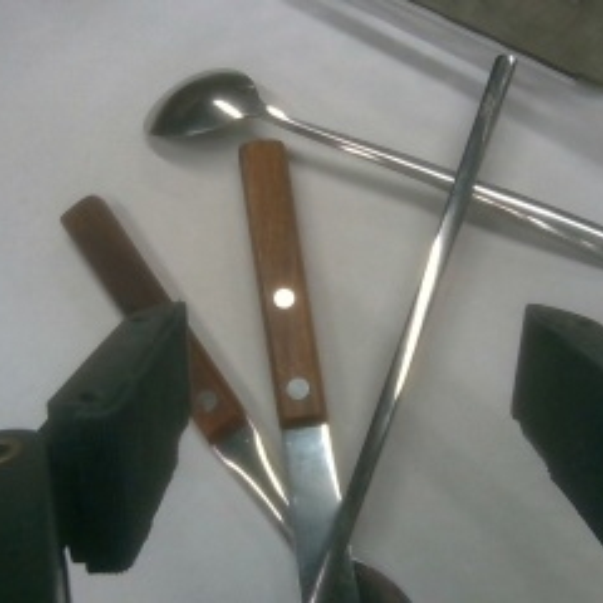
Width-wise, the darker wooden handle at (265, 167) comes in at 1.4 cm.
From the lens, the darker wooden handle at (265, 167) is about 18.0 cm away.
